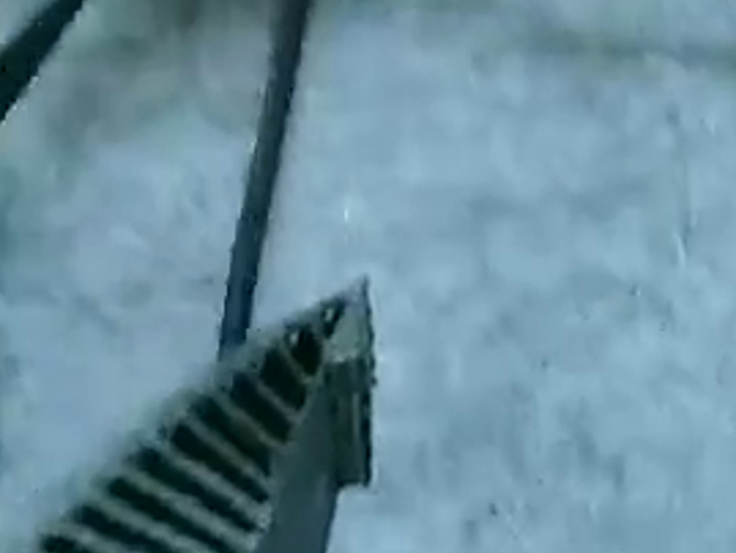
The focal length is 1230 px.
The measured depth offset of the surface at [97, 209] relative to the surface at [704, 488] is 1.4 inches.
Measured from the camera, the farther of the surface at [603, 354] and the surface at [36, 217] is the surface at [36, 217].
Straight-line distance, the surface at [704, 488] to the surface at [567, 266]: 1.5 inches.
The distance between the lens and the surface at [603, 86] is 7.9 inches.
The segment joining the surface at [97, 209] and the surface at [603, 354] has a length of 3.5 inches.
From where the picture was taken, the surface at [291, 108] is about 8.3 inches away.
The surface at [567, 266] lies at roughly 7.6 inches from the camera.
